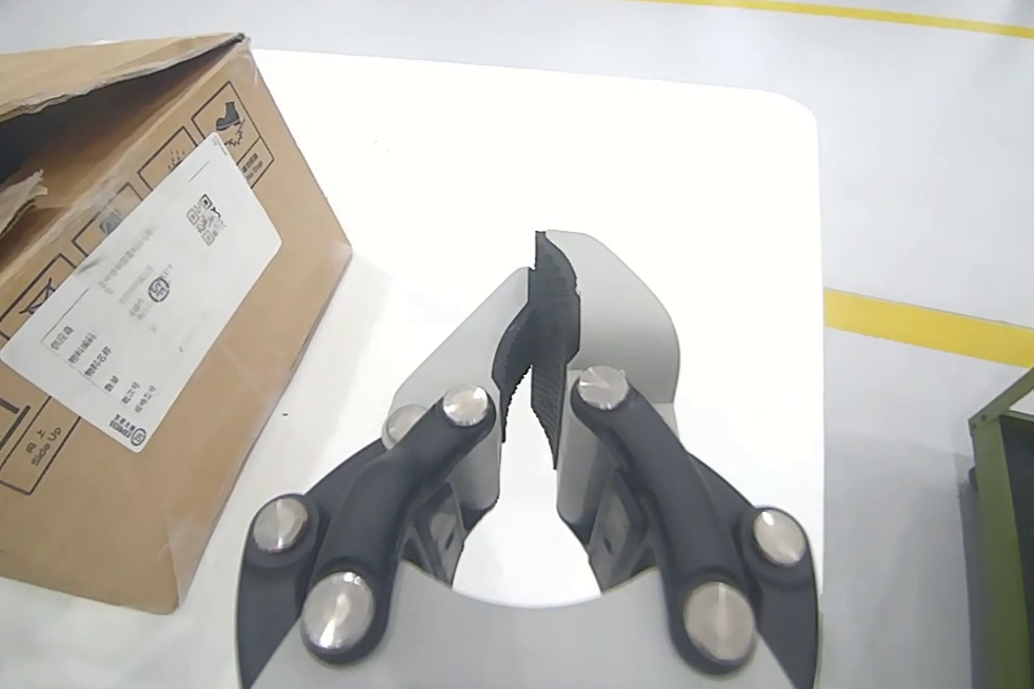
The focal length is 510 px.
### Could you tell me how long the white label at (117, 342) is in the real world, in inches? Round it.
5 in.

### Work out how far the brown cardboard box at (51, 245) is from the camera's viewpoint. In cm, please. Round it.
17 cm.

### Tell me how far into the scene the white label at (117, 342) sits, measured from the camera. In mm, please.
198 mm.

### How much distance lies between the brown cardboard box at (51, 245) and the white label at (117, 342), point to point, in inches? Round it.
2 in.

